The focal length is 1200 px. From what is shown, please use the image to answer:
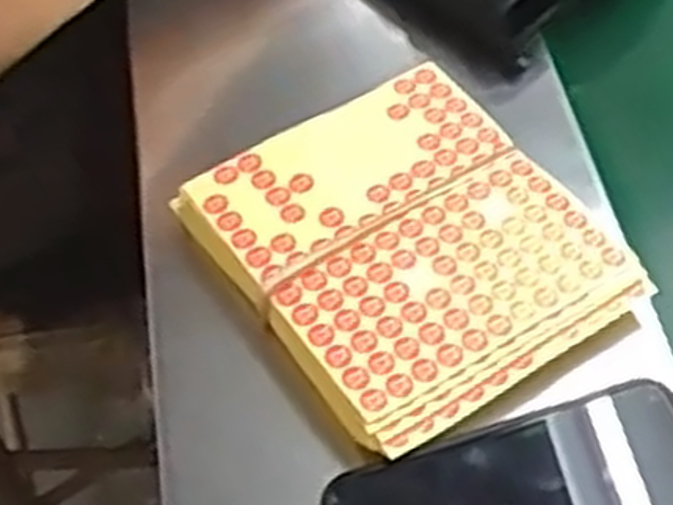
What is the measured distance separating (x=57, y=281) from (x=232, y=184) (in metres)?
0.270

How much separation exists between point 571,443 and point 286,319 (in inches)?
5.57

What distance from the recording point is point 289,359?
1.845ft

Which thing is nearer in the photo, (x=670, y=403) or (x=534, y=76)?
(x=670, y=403)

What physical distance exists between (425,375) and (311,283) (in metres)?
0.072

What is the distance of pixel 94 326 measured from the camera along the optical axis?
0.871 metres

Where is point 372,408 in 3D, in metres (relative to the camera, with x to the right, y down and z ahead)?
(0.016, 0.068, 0.526)

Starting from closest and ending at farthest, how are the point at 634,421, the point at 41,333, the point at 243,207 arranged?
the point at 634,421
the point at 243,207
the point at 41,333

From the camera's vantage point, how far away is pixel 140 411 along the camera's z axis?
1.447m

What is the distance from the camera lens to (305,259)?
57.5 cm

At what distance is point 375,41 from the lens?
95.1cm

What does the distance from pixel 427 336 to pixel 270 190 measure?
0.115 metres

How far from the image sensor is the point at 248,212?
1.959 feet

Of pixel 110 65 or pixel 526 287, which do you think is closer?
pixel 526 287

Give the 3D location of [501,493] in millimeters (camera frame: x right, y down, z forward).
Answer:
(70, 102, 510)

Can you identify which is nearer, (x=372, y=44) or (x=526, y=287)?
(x=526, y=287)

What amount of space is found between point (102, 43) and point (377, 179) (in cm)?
19.7

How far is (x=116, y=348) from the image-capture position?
35.20 inches

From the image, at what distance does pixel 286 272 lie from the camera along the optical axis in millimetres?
569

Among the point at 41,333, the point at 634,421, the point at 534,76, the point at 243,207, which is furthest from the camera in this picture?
the point at 41,333

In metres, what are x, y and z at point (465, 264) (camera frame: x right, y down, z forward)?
(0.061, 0.006, 0.571)

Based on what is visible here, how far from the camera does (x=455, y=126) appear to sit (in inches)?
24.65

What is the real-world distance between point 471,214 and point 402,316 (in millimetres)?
71
